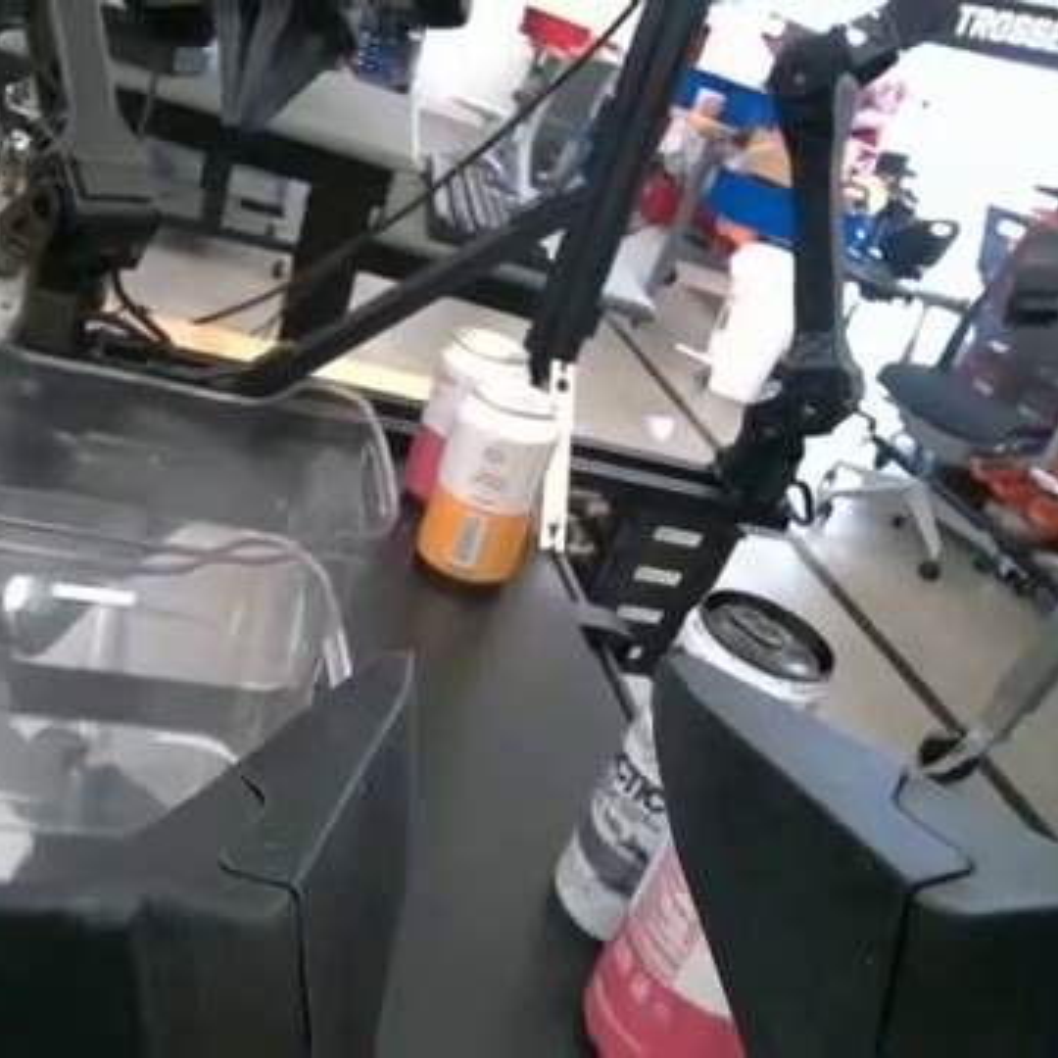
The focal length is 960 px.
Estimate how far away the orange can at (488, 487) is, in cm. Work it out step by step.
Actual span: about 14.8 cm
Opposite edges: (460, 581), (522, 379)
Span in pixels = sqrt((522 - 460)^2 + (581 - 379)^2) = 211 px
Depth = focal length * actual span / span in pixels = 960 * 14.8 / 211 = 67.3 cm
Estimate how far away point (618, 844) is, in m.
0.392
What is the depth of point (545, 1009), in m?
0.399
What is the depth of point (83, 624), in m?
0.502
